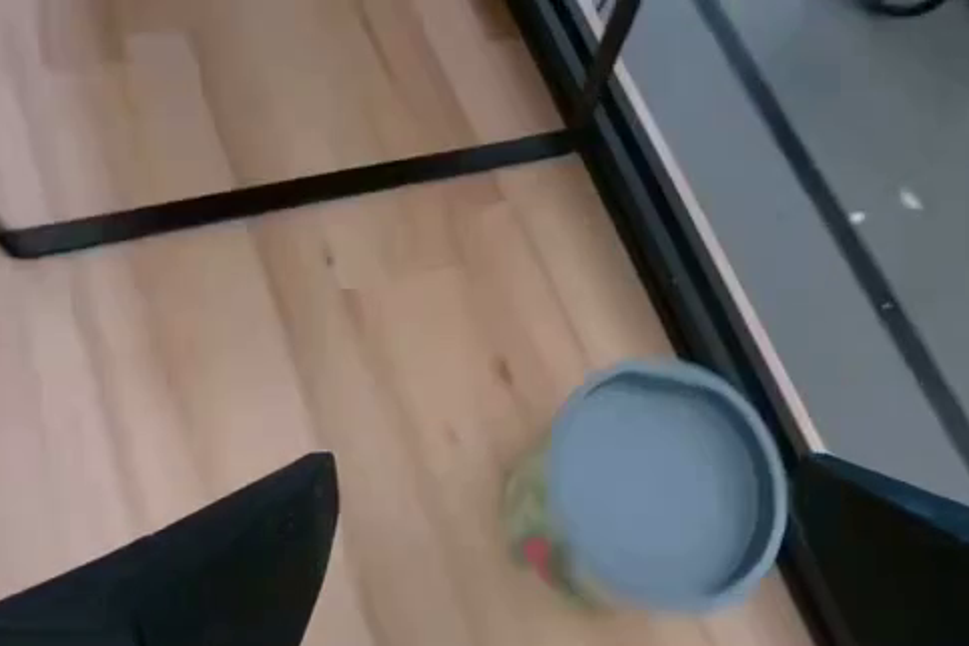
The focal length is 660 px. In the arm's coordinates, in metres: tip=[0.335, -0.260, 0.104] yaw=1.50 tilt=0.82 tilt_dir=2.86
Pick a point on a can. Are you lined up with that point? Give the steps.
Can: at (657, 488)
Spot straight below the gripper: (475, 568)
Gap right in the image: about 0.043 m
Gap up in the image: about 0.016 m
Image right, in the arm's axes = (cos(yaw), sin(yaw)) = (cos(1.50), sin(1.50)) = (0.071, 0.997)
Image up, in the arm's axes = (-sin(yaw), cos(yaw)) = (-0.997, 0.071)
Move = gap right * image right + gap up * image up = 0.043 * (0.071, 0.997) + 0.016 * (-0.997, 0.071) = (-0.013, 0.044) m
Target = tip + move = (0.335, -0.260) + (-0.013, 0.044) = (0.322, -0.216) m
Distance to move = sqrt((-0.013)^2 + 0.044^2) = 0.046 m
Lined up (within 0.02 m)? 0.046 >= 0.02, so no
